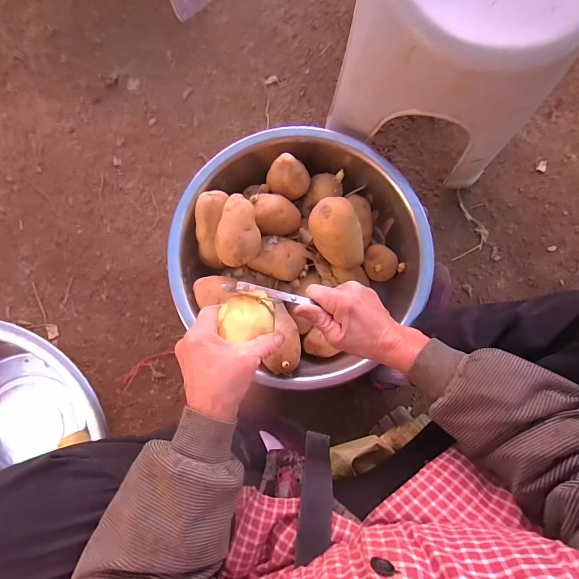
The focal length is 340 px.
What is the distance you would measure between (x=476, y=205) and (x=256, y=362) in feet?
1.797

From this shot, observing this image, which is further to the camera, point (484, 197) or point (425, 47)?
point (484, 197)

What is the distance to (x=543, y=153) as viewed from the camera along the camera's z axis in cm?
63.8

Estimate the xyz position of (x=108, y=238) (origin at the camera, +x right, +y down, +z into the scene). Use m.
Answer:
(-0.340, -0.095, 0.636)

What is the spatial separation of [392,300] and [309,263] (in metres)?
0.150

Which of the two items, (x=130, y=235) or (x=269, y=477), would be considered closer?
(x=269, y=477)

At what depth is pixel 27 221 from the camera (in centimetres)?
64.3

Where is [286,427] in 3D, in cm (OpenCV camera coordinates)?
(-0.5, 23.3, 57.2)

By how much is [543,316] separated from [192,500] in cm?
38.3

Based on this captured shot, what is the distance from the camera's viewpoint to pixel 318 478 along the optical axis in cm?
36.2

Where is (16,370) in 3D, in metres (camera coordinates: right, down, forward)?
(-0.527, 0.157, 0.653)

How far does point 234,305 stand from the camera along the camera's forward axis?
34.4 centimetres

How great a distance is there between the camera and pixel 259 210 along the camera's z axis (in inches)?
19.79

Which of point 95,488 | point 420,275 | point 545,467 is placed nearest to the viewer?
point 545,467

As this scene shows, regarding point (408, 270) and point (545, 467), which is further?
point (408, 270)

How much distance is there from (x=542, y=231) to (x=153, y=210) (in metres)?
0.727

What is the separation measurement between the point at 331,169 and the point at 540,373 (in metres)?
0.425

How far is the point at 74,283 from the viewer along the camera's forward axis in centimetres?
63.8

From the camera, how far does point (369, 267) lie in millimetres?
567

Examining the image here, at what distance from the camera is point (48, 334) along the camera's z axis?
638 mm

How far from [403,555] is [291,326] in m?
0.312

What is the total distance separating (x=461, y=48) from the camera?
34.5 centimetres

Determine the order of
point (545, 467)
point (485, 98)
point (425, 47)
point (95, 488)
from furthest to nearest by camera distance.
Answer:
point (485, 98) → point (425, 47) → point (95, 488) → point (545, 467)
